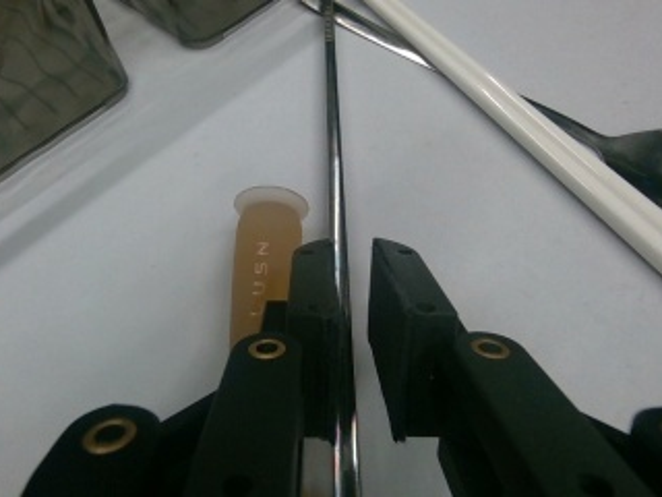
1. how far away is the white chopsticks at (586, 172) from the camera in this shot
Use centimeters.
14.5 centimeters
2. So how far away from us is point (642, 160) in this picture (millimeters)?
142 millimeters
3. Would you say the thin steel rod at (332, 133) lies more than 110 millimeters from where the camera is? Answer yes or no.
yes
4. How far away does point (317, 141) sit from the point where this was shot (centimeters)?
15.5 centimeters
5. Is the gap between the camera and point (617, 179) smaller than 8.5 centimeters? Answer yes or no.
no
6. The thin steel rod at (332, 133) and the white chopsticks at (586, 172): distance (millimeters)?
83 millimeters
